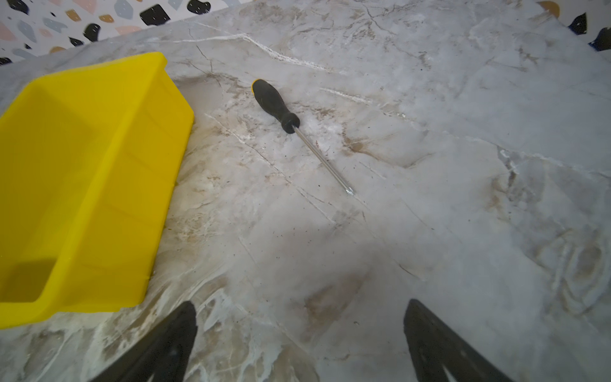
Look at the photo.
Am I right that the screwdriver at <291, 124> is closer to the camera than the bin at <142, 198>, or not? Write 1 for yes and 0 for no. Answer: 0
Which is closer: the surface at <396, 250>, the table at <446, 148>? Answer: the surface at <396, 250>
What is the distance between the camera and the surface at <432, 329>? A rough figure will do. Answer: 3 inches
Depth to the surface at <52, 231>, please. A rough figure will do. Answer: 9 inches
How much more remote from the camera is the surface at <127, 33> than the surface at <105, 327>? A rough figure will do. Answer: 12 inches
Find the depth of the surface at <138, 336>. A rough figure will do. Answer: 7 inches
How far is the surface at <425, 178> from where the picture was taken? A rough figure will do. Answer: 8 inches
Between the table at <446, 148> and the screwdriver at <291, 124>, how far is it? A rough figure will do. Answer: 6 inches
